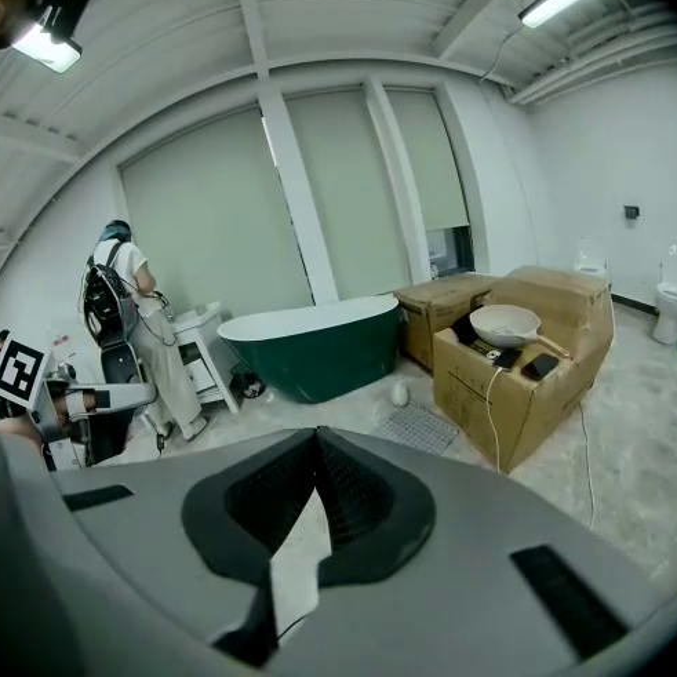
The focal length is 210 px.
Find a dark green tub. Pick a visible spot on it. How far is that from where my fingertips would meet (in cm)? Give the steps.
Where the fingertips would meet: at (304, 425), depth: about 10.7 cm
Dark green tub: at (320, 352), depth: about 122.1 cm
Ahead = object depth - fingertip depth = 122.1 - 10.7 = 111.4 cm
Right of the fingertips: about 2.7 cm
Down from the fingertips: about 9.6 cm
Straight-line distance = sqrt(ahead^2 + right^2 + down^2) = sqrt(111.4^2 + 2.7^2 + 9.6^2) = 111.8 cm
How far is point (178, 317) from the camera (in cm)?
166.4
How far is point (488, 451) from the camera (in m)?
0.662
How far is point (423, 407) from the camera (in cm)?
109.4
